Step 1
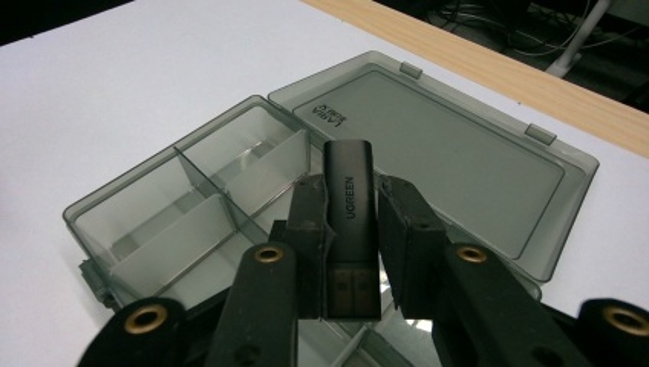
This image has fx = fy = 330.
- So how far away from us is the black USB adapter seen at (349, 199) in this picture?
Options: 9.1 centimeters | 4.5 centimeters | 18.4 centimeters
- 9.1 centimeters
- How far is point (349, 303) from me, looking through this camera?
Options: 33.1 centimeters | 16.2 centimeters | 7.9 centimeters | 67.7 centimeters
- 7.9 centimeters
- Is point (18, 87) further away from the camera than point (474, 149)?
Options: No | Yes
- Yes
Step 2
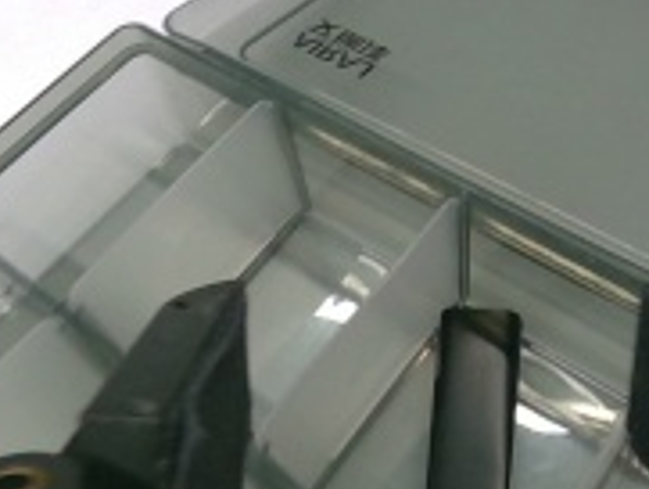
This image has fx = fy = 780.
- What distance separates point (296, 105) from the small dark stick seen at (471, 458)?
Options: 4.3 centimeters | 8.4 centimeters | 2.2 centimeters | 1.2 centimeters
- 8.4 centimeters
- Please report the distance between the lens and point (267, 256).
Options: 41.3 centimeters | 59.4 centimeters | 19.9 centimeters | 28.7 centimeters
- 19.9 centimeters
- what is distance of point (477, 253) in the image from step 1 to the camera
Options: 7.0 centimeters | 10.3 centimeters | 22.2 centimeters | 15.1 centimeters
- 7.0 centimeters
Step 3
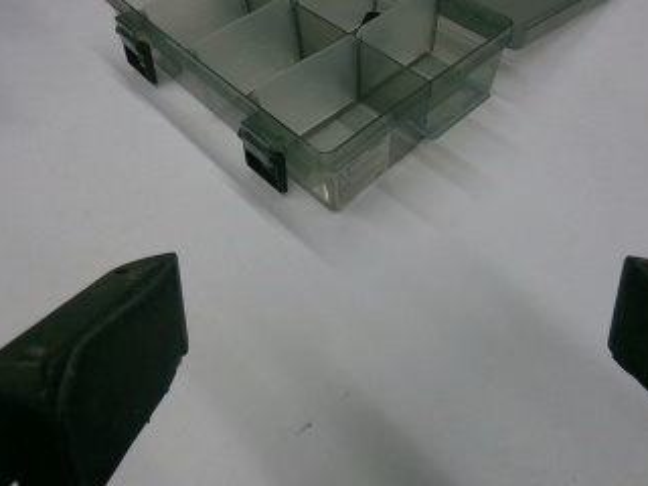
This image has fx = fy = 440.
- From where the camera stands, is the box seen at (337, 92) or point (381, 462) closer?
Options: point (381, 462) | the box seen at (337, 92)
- point (381, 462)
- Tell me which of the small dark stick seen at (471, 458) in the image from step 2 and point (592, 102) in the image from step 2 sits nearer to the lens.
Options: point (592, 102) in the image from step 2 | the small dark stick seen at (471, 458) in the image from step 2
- the small dark stick seen at (471, 458) in the image from step 2
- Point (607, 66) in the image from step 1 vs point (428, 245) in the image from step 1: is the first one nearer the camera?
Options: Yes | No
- No
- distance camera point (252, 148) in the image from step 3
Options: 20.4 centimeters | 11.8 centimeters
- 20.4 centimeters
